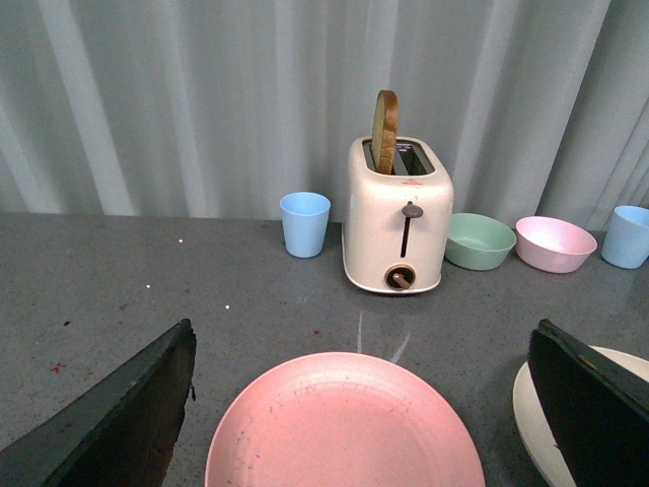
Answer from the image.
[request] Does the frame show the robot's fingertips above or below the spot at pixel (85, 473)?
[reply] Above
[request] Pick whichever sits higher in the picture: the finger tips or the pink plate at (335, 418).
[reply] The finger tips
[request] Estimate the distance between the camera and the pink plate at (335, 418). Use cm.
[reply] Around 39.6 cm
